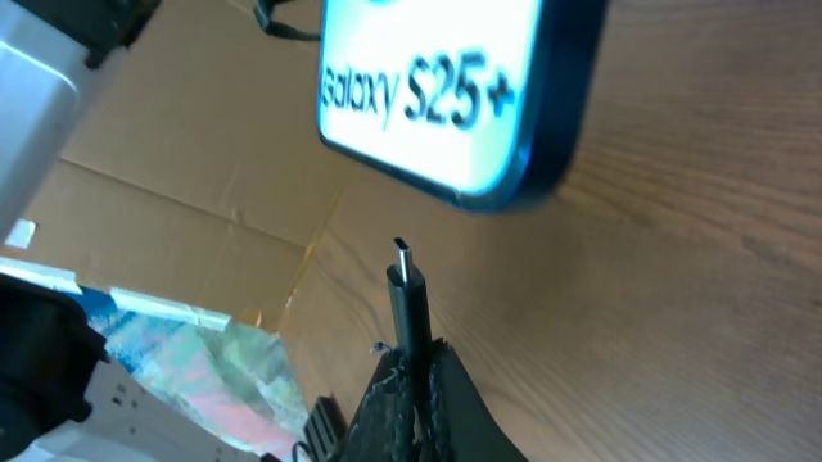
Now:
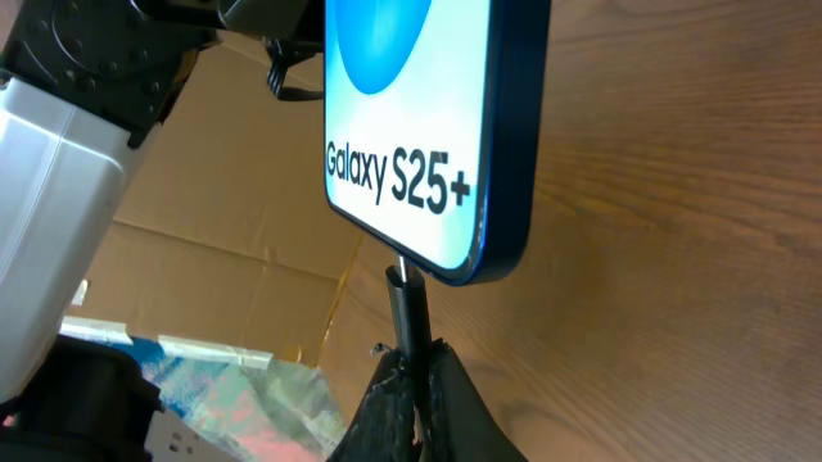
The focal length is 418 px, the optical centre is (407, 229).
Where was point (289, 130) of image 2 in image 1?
[268, 87]
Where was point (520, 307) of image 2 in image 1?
[488, 289]
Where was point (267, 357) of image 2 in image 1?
[225, 319]
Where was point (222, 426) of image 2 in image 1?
[173, 385]
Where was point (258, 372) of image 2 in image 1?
[215, 334]
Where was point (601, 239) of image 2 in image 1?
[575, 228]
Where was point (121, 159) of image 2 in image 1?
[76, 79]
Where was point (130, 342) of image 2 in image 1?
[79, 291]
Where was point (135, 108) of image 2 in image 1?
[96, 22]
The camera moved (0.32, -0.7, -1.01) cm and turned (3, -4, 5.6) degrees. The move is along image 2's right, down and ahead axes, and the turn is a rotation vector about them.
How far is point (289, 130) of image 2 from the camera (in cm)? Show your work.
Match in image 1: (268, 87)
Lens distortion: small
With the camera's turn undone = (268, 87) rotated by (-3, 4, -5.6) degrees = (290, 126)
Shift in y = 126 - 130 = -4 px, too small to triangulate
Depth by eye ≈ 85.1 cm
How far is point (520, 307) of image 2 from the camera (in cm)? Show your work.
Match in image 1: (488, 289)
Lens distortion: small
With the camera's turn undone = (488, 289) rotated by (-3, 4, -5.6) degrees = (526, 303)
Shift in x = 526 - 520 = 6 px, too small to triangulate
Depth by eye ≈ 45.4 cm
